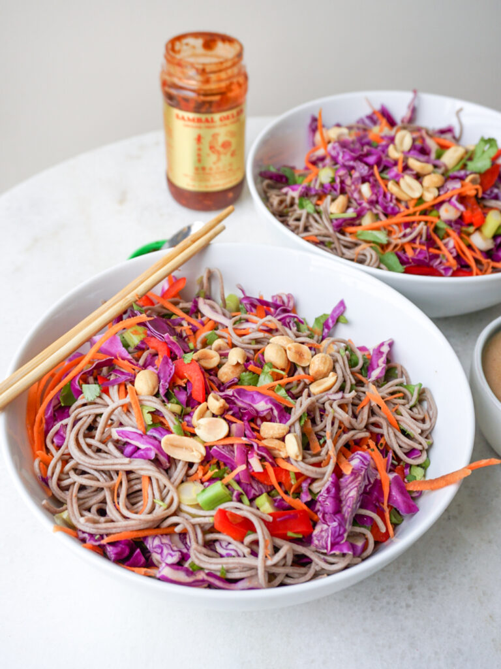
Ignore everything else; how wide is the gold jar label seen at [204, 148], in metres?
0.06 m.
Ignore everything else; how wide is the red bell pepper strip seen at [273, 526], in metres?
0.01 m.
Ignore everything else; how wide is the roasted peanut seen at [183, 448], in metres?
0.01 m.
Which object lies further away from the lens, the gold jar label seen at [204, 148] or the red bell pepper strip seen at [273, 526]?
The gold jar label.
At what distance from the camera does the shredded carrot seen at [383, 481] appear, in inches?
15 in.
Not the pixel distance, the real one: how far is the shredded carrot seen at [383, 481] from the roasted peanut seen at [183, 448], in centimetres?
9 cm.
